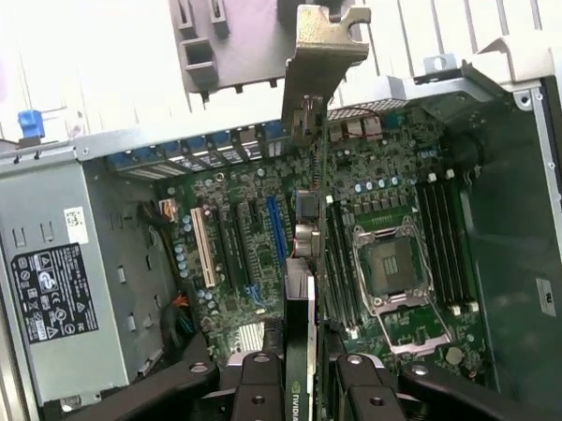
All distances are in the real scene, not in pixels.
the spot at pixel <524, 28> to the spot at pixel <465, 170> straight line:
7.8 inches
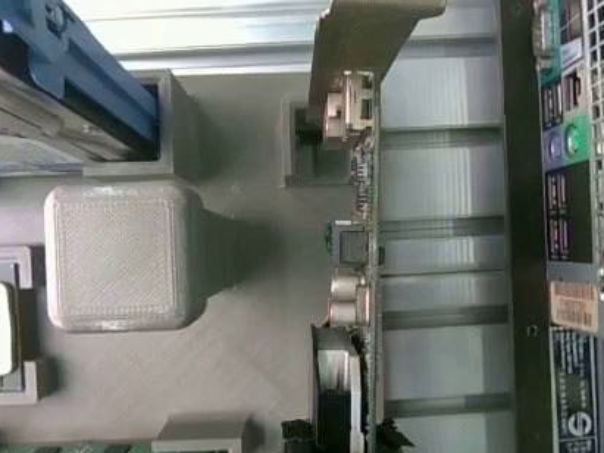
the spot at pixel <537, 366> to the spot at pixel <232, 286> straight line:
5.3 inches
